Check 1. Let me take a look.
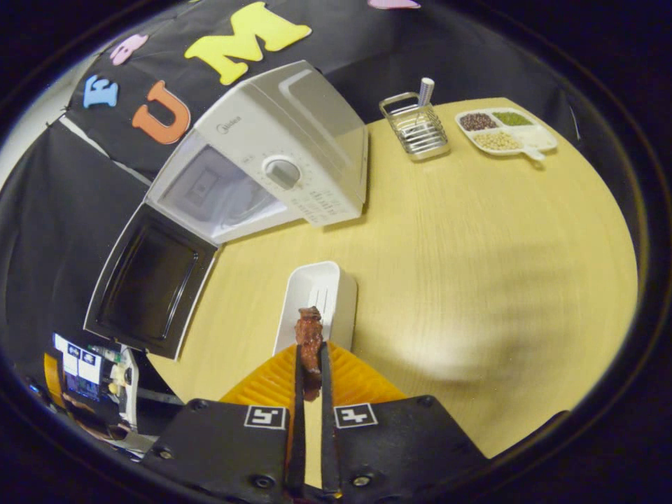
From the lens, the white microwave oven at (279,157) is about 21.1cm away.
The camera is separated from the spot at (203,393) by 27.9cm.
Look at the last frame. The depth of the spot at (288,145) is 19.6cm.
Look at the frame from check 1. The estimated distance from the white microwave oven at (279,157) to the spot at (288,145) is 2.1cm.
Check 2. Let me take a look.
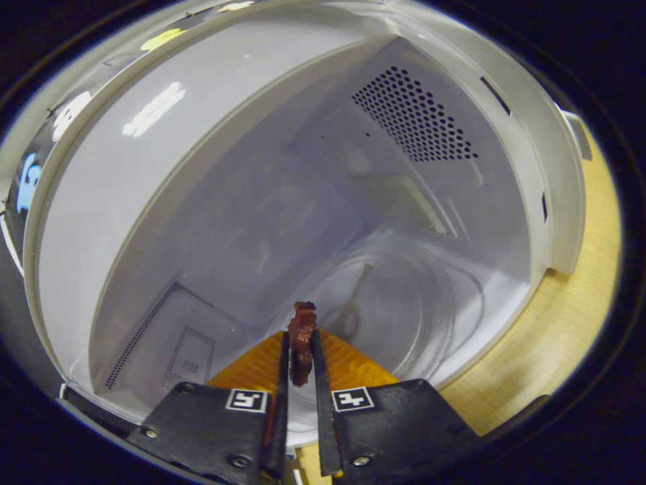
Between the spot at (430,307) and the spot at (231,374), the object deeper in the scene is the spot at (430,307).
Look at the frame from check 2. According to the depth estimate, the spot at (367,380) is 7.7cm from the camera.
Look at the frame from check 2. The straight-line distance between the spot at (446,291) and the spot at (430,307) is 2.1cm.
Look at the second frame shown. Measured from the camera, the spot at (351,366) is 9.1cm away.
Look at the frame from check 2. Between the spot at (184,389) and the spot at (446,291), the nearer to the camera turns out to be the spot at (184,389).
